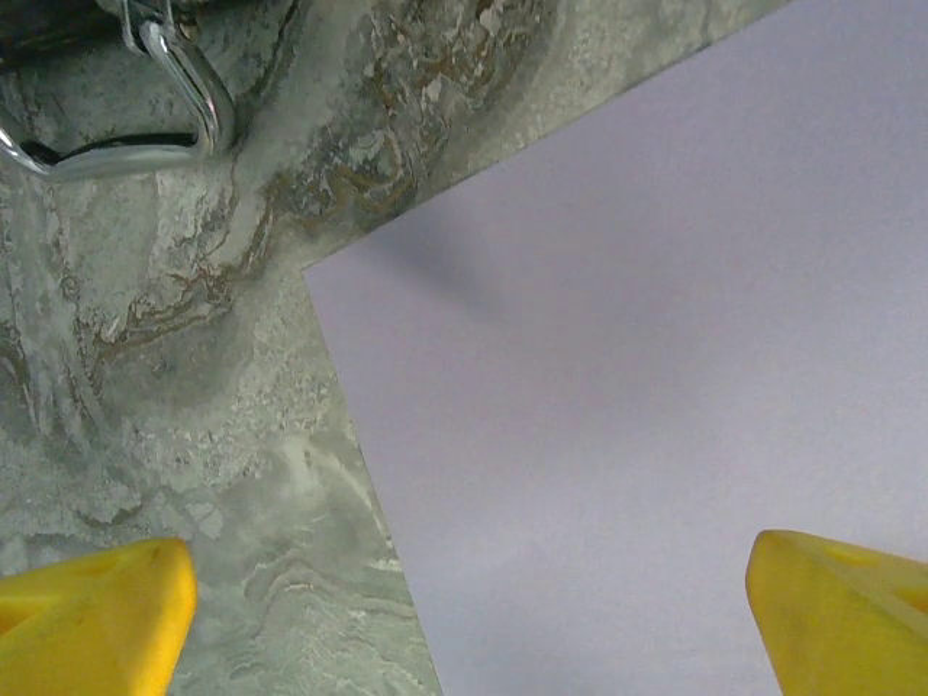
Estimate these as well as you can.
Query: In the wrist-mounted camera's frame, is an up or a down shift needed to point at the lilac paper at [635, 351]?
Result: up
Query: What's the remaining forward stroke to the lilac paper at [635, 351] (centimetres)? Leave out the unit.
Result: 4.1
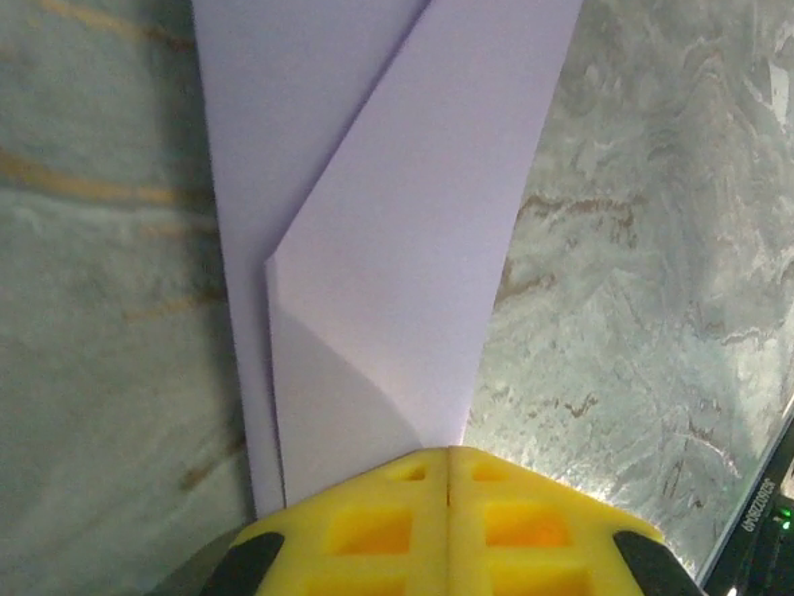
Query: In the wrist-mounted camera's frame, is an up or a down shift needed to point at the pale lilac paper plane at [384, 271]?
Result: up
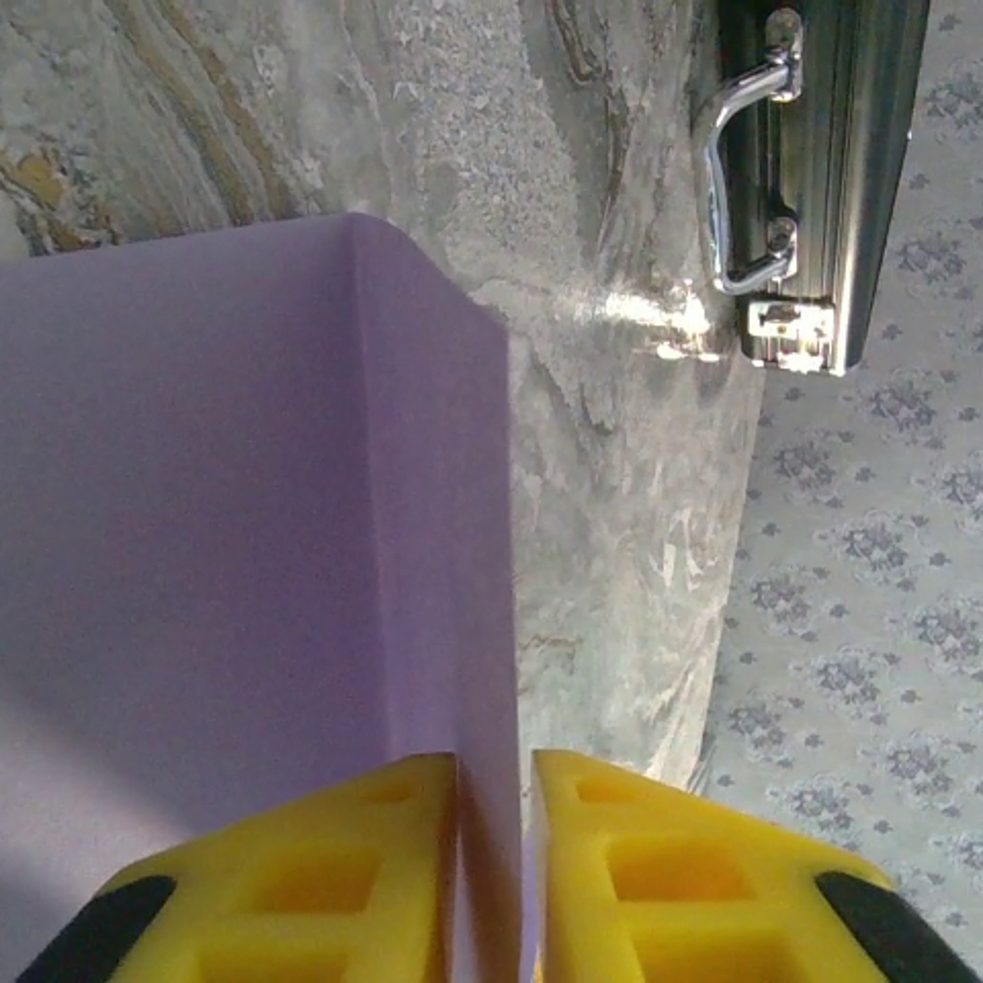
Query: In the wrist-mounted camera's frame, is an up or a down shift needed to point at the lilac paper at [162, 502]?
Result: up
